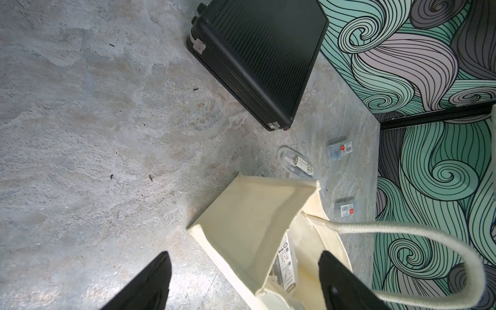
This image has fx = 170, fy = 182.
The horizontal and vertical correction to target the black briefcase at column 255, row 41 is 18 millimeters to the right and 119 millimeters up.
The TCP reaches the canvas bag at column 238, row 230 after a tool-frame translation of 7 millimeters to the left, 75 millimeters down and 84 millimeters forward.
